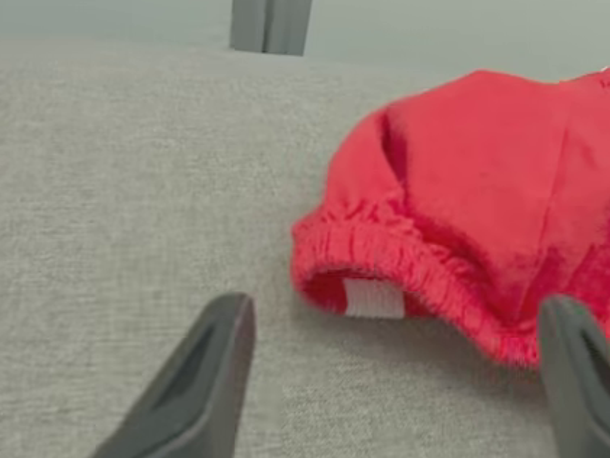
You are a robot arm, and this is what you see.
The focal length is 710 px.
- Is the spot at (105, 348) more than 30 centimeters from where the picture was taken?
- no
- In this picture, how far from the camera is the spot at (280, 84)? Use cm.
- around 37.4 centimeters
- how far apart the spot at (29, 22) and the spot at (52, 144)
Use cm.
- around 41.9 centimeters
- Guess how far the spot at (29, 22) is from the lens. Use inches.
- around 25.7 inches
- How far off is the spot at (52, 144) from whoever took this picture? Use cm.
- around 28.7 centimeters
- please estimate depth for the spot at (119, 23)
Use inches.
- around 26.4 inches
